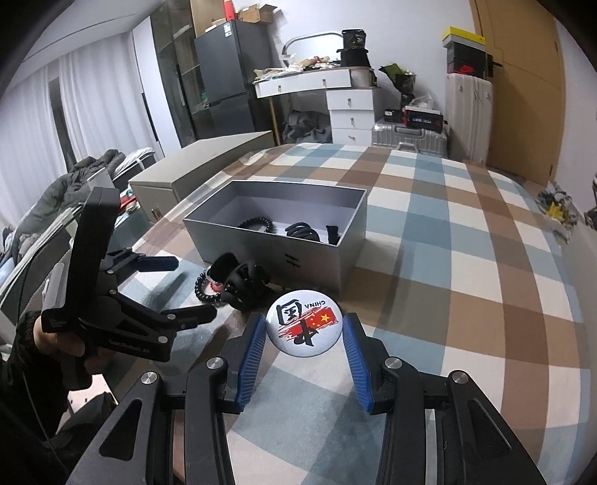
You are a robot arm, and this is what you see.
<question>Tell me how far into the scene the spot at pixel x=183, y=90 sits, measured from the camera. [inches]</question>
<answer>69</answer>
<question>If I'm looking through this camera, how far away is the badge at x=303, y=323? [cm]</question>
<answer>12</answer>
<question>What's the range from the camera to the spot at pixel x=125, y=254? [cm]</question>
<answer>21</answer>
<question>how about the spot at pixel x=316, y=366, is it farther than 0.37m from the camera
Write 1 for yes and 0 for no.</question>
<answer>0</answer>
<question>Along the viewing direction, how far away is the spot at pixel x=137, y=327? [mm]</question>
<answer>131</answer>
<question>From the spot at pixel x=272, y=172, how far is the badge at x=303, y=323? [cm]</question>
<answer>41</answer>
